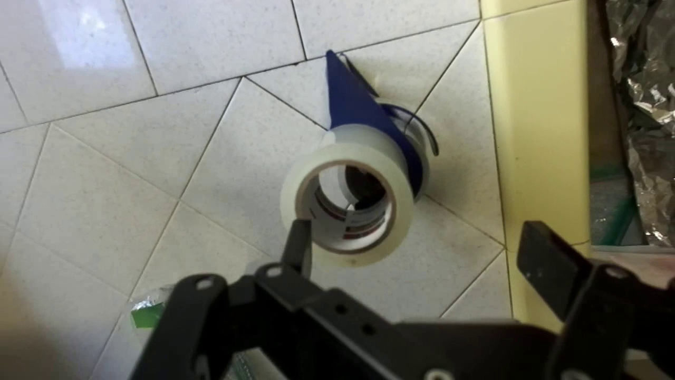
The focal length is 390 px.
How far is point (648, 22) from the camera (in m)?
0.352
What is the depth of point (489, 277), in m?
0.281
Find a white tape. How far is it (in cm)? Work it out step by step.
Pixel: (359, 230)
Edge pixels: (309, 154), (398, 245)
Span in pixels = √((398 - 309)² + (245 - 154)²) = 127 px
True span ≈ 5.5 cm
Distance from the camera = focal length × true span / span in pixels = 390 × 5.5 / 127 = 16.9 cm
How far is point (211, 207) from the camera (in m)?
0.291
